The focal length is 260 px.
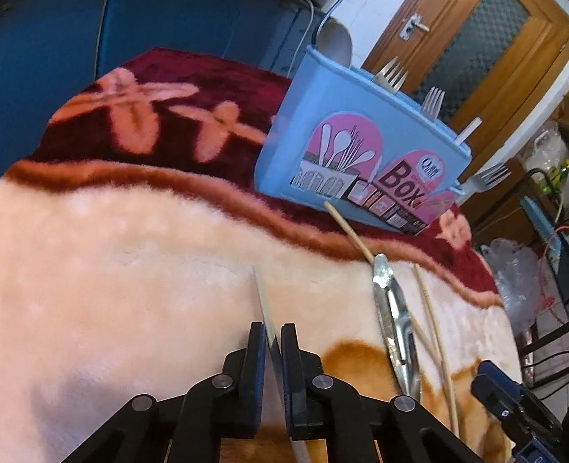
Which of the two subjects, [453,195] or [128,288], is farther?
[453,195]

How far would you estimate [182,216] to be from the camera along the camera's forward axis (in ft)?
0.480

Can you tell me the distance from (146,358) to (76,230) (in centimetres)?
8.2

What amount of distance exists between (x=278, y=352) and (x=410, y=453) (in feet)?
0.273

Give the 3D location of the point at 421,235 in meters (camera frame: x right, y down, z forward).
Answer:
(0.152, 0.001, 0.263)

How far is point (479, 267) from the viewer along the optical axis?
29.2 centimetres

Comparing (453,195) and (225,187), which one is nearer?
(225,187)

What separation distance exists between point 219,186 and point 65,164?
4.65 inches

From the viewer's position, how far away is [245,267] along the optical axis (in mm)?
144

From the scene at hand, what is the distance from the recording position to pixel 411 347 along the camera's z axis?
147 mm

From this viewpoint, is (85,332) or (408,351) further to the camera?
(408,351)

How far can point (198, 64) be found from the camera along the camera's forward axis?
31.4cm

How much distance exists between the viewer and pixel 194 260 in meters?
0.133

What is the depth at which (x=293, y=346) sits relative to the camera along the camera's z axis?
0.096m

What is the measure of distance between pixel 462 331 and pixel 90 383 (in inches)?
11.36

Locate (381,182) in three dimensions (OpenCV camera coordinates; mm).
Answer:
(74, -38, 188)

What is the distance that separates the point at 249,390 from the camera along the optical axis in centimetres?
7.2

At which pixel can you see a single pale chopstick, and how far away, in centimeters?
(261, 299), 13.6 centimeters
